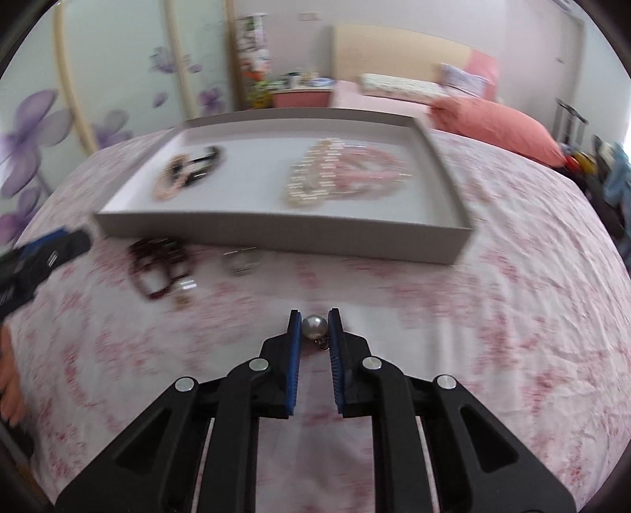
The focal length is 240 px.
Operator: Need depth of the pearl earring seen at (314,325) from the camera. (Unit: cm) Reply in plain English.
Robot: The camera is 11.9 centimetres from the pearl earring seen at (314,325).
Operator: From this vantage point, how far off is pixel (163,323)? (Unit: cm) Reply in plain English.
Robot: It's 12.9 centimetres away.
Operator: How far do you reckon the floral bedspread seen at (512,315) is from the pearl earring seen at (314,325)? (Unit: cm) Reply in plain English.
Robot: It's about 13.6 centimetres.
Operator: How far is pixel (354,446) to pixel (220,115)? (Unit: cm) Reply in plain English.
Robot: Just about 37.6 centimetres.
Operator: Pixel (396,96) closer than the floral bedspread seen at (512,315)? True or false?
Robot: False.
